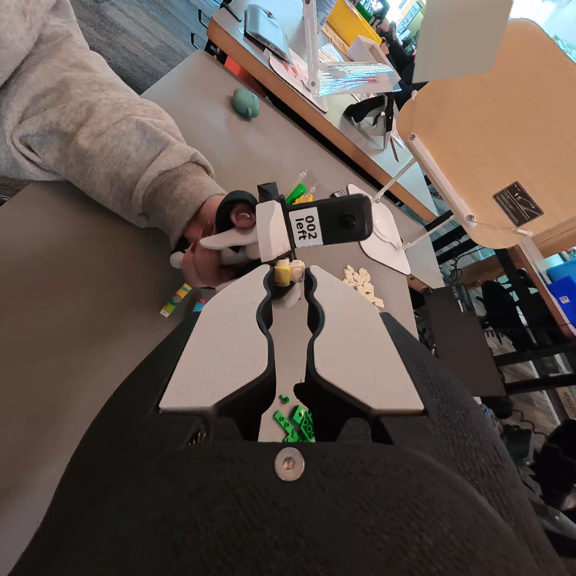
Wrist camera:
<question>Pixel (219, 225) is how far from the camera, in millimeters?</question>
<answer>Approximately 181 millimeters</answer>
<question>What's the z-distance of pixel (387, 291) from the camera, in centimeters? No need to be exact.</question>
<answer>Approximately 50 centimeters</answer>
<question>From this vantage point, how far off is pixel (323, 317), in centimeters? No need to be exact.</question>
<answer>Approximately 9 centimeters</answer>
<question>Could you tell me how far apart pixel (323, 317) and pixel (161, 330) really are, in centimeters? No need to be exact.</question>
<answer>Approximately 20 centimeters</answer>
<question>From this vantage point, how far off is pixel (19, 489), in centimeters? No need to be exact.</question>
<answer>Approximately 16 centimeters</answer>
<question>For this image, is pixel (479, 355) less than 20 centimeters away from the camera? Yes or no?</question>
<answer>No</answer>
